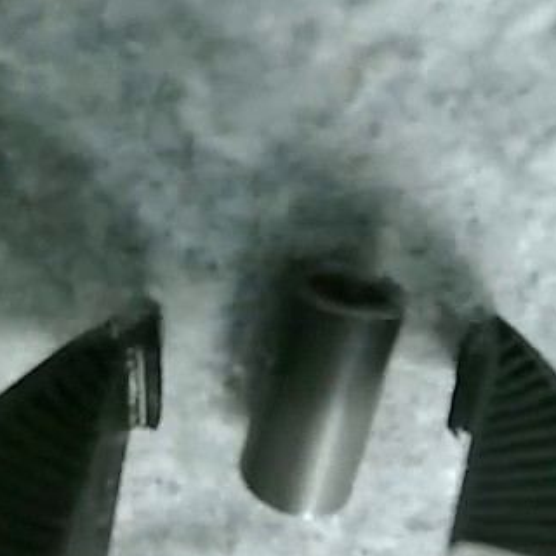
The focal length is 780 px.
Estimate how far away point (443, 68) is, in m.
0.107
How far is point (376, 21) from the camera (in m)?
0.105
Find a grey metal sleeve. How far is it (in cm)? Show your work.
Location: (341, 315)
Opposite edges: (290, 513), (351, 272)
Size in pixels = √((351 - 290)² + (513 - 272)²) = 249 px
Physical size ≈ 3.5 cm
Distance from the camera = focal length · physical size / size in pixels = 780 · 3.5 / 249 = 11.0 cm
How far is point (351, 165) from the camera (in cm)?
11.1
